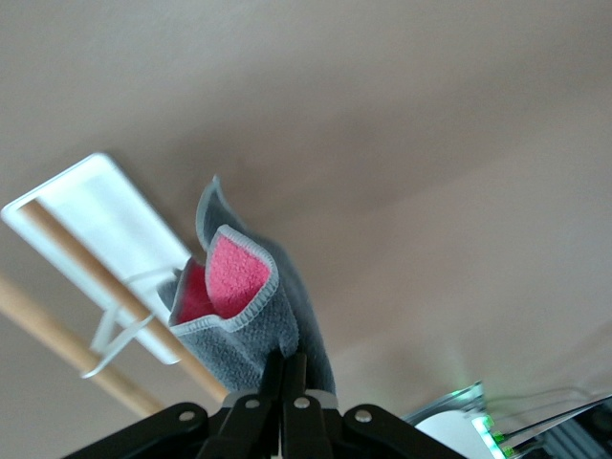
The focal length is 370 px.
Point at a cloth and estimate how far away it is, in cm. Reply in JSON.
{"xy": [241, 306], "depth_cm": 15.5}
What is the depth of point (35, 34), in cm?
28.4
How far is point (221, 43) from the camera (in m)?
0.32
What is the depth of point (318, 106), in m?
0.36
